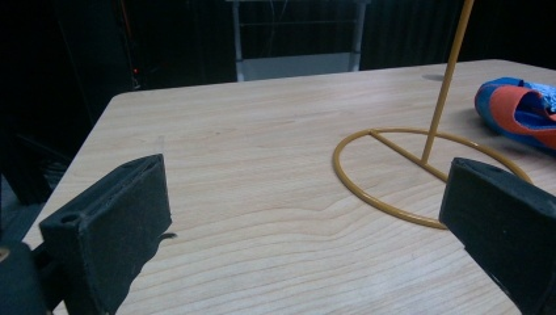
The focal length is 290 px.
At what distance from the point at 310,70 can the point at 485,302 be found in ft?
5.839

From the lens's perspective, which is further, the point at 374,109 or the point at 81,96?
the point at 81,96

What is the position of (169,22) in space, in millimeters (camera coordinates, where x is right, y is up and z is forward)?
(-584, 727, 1527)

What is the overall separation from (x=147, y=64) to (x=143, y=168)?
193.3 centimetres

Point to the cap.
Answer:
[517,109]

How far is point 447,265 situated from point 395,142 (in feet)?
0.516

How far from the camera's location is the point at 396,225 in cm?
19.5

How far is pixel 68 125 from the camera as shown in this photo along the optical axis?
46.04 inches

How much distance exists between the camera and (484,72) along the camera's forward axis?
54.1 cm

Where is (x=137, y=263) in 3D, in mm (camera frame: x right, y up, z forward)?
(-37, -28, 75)

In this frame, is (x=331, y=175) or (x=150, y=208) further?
(x=331, y=175)

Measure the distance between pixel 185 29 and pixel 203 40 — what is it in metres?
0.103

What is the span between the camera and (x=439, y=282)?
156 mm

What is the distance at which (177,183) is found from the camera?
241 mm

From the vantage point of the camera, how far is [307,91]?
0.456m

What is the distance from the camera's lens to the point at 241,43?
1.649 m

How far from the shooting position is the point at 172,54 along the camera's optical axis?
5.329 ft

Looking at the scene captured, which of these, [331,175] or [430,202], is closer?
[430,202]
